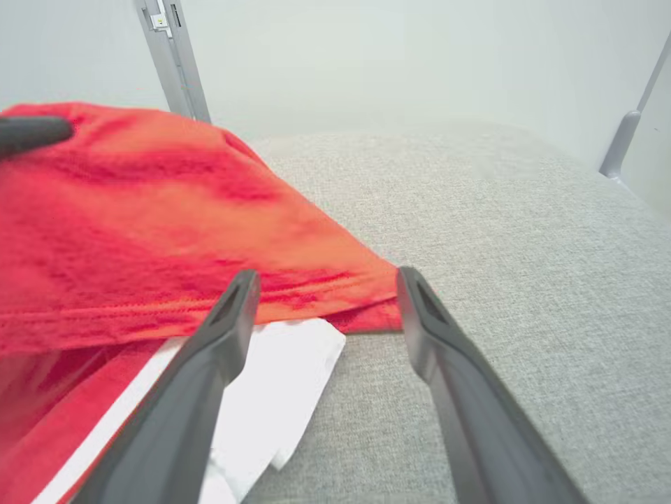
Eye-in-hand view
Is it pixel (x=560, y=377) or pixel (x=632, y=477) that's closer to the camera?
The nearer one is pixel (x=632, y=477).
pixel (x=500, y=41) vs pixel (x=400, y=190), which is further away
Pixel (x=500, y=41) is further.
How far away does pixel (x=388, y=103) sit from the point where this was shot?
66.5 cm, roughly.
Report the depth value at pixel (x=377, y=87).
Close to 64.2 cm.
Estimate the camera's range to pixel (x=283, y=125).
About 65.5 cm from the camera.
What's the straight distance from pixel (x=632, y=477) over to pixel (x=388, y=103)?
Roughly 64.3 cm.
